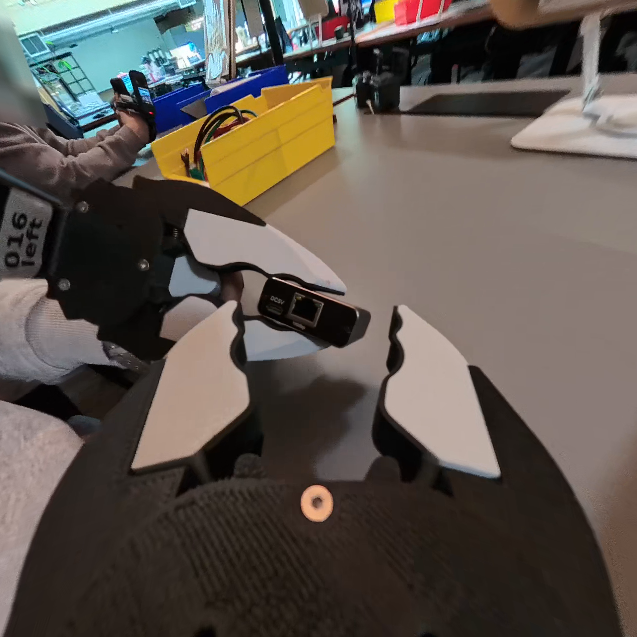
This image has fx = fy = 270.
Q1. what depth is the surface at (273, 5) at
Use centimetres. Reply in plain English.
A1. The z-distance from the camera to the surface at (273, 5) is 474.7 centimetres.

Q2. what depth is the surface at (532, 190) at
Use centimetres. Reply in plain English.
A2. The z-distance from the camera to the surface at (532, 190) is 29.1 centimetres.

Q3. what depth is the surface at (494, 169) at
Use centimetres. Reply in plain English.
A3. The z-distance from the camera to the surface at (494, 169) is 33.6 centimetres.

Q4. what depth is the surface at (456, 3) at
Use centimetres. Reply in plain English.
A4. The z-distance from the camera to the surface at (456, 3) is 166.8 centimetres.

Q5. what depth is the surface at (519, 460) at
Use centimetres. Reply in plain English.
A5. The z-distance from the camera to the surface at (519, 460) is 6.2 centimetres.

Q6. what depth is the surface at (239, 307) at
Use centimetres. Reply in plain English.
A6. The z-distance from the camera to the surface at (239, 307) is 12.2 centimetres.

